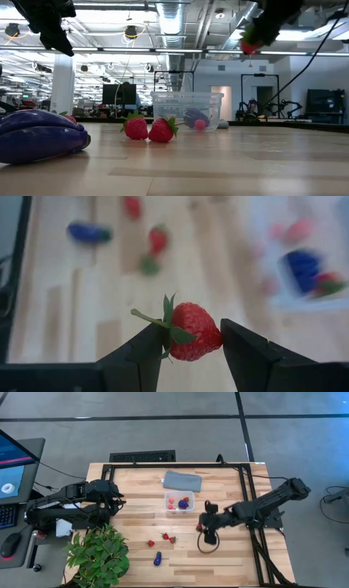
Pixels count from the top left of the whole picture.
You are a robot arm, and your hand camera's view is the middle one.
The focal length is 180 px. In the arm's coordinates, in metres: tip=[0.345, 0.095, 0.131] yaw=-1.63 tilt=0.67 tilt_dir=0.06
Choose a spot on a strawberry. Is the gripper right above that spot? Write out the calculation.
Strawberry: at (191, 331)
Where the gripper would land: (192, 325)
Error right in the image ≈ -0.001 m
Error up in the image ≈ -0.005 m
Image right, in the arm's axes = (cos(yaw), sin(yaw)) = (cos(-1.63), sin(-1.63)) = (-0.059, -0.998)
Image up, in the arm's axes = (-sin(yaw), cos(yaw)) = (0.998, -0.059)
Move = error right × image right + error up × image up = -0.001 × (-0.059, -0.998) + (-0.005) × (0.998, -0.059) = (-0.005, 0.001) m
Goal = tip + move = (0.345, 0.095) + (-0.005, 0.001) = (0.340, 0.096) m
Length of the move = √((-0.005)² + 0.001²) = 0.005 m
Lined up (within 0.02 m)? 0.005 < 0.02, so yes
